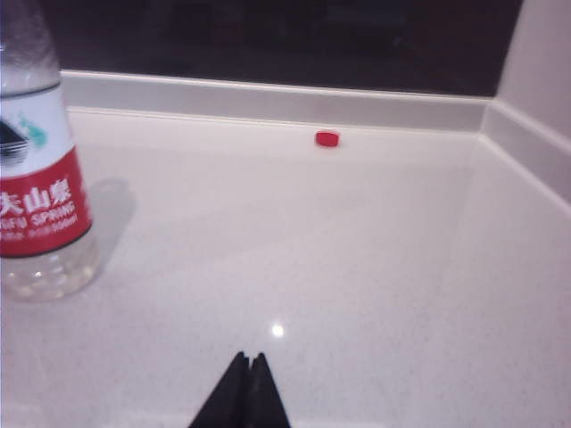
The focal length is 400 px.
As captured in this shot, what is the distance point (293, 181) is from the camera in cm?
45.0

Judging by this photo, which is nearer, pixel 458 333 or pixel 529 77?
pixel 458 333

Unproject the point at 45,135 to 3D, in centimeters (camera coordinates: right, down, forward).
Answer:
(-12.8, -4.1, 21.3)

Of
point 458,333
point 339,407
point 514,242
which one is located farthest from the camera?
point 514,242

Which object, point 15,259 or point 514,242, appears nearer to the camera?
point 15,259

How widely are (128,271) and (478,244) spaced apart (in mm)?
290

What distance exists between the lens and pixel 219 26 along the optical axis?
59.7 centimetres

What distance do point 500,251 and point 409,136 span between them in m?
0.318

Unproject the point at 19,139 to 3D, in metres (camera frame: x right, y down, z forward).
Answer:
(-0.136, -0.037, 0.204)

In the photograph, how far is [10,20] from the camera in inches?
7.52

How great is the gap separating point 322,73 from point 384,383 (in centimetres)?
51.4

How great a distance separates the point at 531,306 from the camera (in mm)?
289

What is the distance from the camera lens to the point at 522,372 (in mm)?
235

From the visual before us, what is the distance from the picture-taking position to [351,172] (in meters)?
0.483

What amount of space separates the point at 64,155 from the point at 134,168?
0.223 meters

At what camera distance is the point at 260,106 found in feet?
2.064

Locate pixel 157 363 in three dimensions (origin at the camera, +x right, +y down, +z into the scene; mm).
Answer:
(-72, 82, 221)

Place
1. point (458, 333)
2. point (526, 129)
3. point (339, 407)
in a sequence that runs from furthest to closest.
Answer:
point (526, 129)
point (458, 333)
point (339, 407)

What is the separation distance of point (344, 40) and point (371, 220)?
1.143 feet

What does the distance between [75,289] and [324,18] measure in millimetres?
506

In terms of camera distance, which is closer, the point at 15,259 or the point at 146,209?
the point at 15,259

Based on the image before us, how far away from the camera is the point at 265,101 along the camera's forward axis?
0.625 m

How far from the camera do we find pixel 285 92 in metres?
0.619
